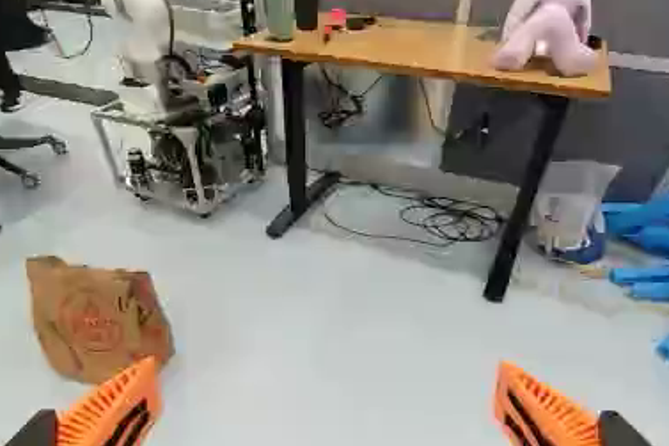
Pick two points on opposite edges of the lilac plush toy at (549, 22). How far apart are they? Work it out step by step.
Real size ~ 22.7 cm
Edge pixels: (506, 18), (589, 26)
Apparent size = sqrt((589 - 506)**2 + (26 - 18)**2) = 83 px
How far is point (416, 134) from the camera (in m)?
1.86
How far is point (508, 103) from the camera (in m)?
1.62
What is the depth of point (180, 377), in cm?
120.7
